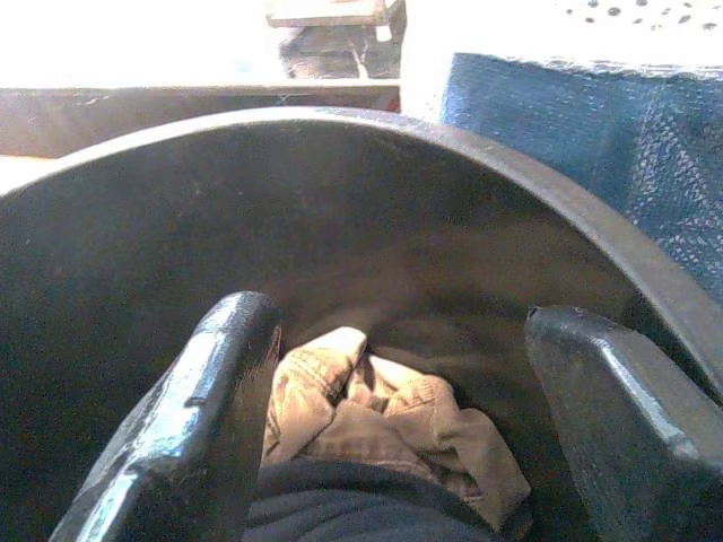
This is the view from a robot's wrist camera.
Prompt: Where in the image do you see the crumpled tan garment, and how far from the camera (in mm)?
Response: (385,412), 266 millimeters

